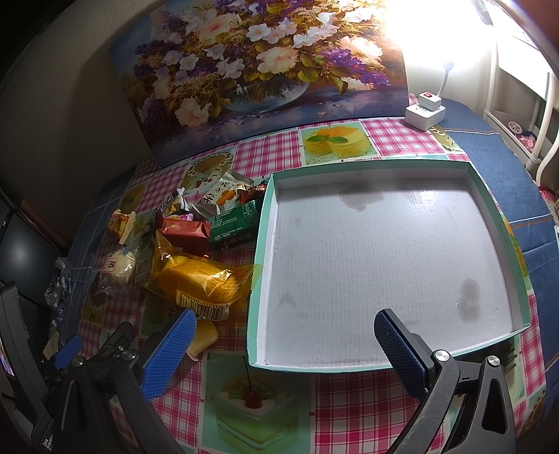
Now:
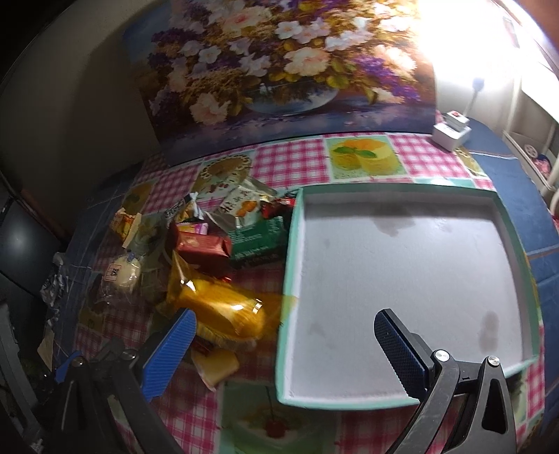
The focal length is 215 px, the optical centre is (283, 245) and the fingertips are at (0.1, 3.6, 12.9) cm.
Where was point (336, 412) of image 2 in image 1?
[310, 376]
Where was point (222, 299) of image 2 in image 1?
[198, 270]
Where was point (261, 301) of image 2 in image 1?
[230, 270]
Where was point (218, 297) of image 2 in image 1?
[194, 268]
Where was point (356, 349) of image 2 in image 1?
[326, 317]
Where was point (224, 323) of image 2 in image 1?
[198, 290]
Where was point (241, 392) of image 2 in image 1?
[222, 363]
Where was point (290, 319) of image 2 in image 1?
[262, 290]
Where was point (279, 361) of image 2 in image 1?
[251, 327]
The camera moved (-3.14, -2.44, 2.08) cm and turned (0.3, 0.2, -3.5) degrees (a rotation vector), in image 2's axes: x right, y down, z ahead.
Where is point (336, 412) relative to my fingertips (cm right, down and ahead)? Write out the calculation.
In image 1: (310, 376)
Lens distortion: too large to triangulate
Depth by eye ≈ 14.6 cm
Right of the camera ≈ 4.8 cm
Down from the camera ≈ 15.1 cm
From the fingertips = (right, down, depth) - fingertips = (4.8, 15.1, 14.6) - (0.1, 3.6, 12.9) = (4.7, 11.5, 1.7) cm
Between the fingers? no
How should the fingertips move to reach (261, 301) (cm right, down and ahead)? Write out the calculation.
In image 1: (230, 270)
Lens distortion: small
With the camera's turn undone = (230, 270) rotated by (-0.3, -0.2, 3.5) degrees = (228, 268)
Parallax in x = 228 - 261 = -33 px
Pixels from centre = 228 - 283 = -55 px
Depth = (focal length * move right - pixels from centre * move ahead) / parallax = (215 * (-3.14) - (-55) * 2.08) / (-33) = (-675.1 - (-114.4)) / (-33) = -560.7 / (-33) = 17.0 cm
Right of the camera = (x - centre x) * depth / focal length = (261 - 283) * 17.0 / 215 = -1.7 cm
Down from the camera = (y - centre y) * depth / focal length = (301 - 245) * 17.0 / 215 = 4.4 cm
From the fingertips = (right, down, depth) - fingertips = (-1.7, 4.4, 17.0) - (0.1, 3.6, 12.9) = (-1.8, 0.8, 4.1) cm
Between the fingers? no
